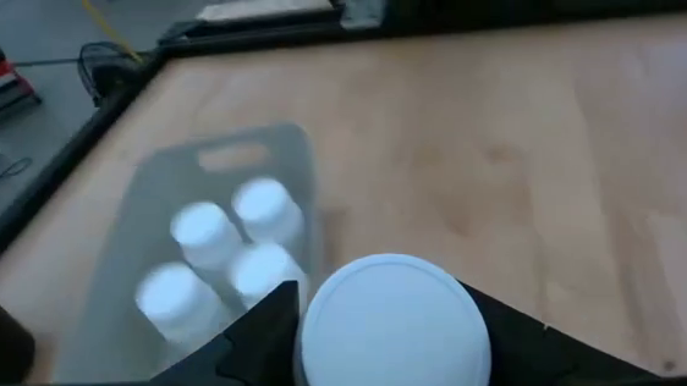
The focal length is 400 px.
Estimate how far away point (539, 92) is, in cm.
36.9
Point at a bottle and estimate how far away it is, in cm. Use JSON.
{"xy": [177, 301], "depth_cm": 22.1}
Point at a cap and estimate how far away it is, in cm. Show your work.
Position in the image: (395, 359)
Opposite edges: (301, 344), (489, 348)
Span in the image = sqrt((489 - 301)**2 + (348 - 344)**2) = 188 px
Actual span ~ 3.4 cm
Distance from the camera = focal length * actual span / span in the image = 400 * 3.4 / 188 = 7.2 cm
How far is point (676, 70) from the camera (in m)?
0.348
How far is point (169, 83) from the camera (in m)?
0.542
